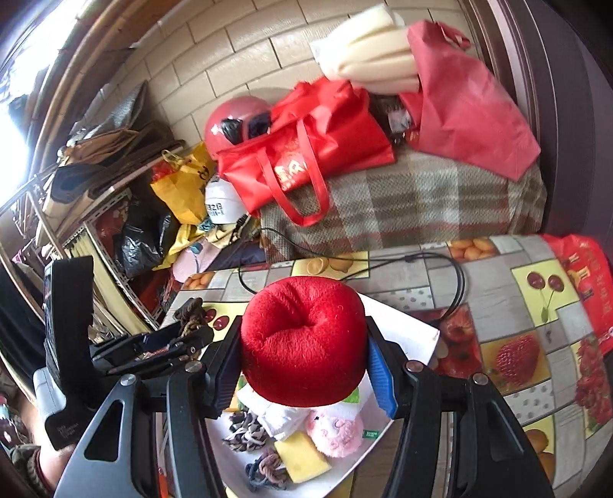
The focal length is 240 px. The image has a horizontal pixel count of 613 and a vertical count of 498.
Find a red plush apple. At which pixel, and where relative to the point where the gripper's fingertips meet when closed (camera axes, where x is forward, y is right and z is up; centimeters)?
(305, 339), offset (-3.7, -0.1, 0.4)

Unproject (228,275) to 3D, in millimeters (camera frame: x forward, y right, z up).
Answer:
(550, -183, -40)

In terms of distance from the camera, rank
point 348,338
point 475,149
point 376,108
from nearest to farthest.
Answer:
point 348,338
point 475,149
point 376,108

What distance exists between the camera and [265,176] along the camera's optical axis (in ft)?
1.626

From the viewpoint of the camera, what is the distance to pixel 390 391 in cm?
6.6

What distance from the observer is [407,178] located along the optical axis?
17.03 inches

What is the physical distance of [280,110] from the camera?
48.4cm

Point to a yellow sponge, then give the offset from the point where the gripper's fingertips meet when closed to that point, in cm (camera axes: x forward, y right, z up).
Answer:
[303,458], offset (5.6, -0.2, -17.5)

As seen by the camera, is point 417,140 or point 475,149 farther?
point 417,140

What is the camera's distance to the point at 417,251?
0.414 metres

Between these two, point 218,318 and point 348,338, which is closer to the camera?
point 348,338

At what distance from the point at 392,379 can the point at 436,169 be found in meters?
0.467

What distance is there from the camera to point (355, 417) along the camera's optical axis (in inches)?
7.88

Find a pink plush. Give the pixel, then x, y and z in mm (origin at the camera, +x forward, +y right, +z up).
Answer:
[335, 431], at (192, 32, -174)

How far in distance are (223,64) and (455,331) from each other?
39.41 inches

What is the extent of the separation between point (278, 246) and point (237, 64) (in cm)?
67.3

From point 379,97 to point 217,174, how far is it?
0.540 metres

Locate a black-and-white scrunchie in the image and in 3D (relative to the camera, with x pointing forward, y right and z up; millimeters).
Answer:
(245, 431), at (221, -70, -205)

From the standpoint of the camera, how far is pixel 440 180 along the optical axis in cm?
40.5

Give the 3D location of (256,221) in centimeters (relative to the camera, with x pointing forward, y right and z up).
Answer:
(69.6, -14.4, 11.2)

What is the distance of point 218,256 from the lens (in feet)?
2.353
